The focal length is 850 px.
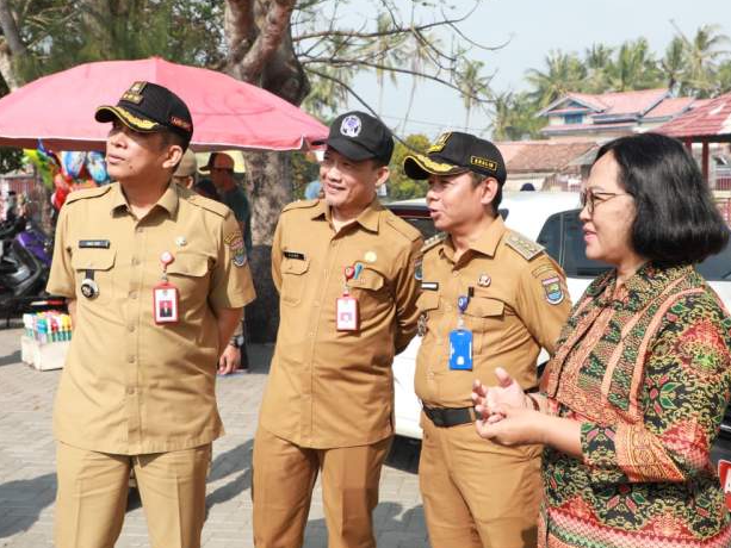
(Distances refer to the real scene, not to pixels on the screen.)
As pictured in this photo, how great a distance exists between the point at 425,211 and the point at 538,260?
245cm

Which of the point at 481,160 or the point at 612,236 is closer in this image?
the point at 612,236

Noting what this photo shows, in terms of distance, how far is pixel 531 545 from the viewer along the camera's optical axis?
2.64 meters

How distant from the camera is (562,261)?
17.3 feet

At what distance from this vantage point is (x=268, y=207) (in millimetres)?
10516

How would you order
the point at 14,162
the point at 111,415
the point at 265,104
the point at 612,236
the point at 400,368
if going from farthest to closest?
1. the point at 14,162
2. the point at 265,104
3. the point at 400,368
4. the point at 111,415
5. the point at 612,236

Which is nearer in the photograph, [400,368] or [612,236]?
[612,236]

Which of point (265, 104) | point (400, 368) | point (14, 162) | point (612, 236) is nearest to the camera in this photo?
point (612, 236)

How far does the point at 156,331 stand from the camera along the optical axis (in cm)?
279

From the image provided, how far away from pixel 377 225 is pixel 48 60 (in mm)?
7419

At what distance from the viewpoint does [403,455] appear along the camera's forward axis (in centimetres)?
574

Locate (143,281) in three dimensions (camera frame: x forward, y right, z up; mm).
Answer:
(2787, -719, -25)

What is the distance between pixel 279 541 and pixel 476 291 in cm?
115

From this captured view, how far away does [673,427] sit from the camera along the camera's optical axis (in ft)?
5.63

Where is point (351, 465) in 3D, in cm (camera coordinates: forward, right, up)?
(303, -5, -68)

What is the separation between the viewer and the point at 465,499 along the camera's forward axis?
2722mm

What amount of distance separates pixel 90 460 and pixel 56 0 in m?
16.2

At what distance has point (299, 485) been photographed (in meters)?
3.07

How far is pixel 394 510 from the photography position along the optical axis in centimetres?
472

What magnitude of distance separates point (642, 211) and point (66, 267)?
1996 millimetres

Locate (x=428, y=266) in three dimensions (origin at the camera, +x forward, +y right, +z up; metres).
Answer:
(3.11, 0.23, 0.03)

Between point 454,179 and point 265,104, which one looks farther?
point 265,104

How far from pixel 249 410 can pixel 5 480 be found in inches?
83.7
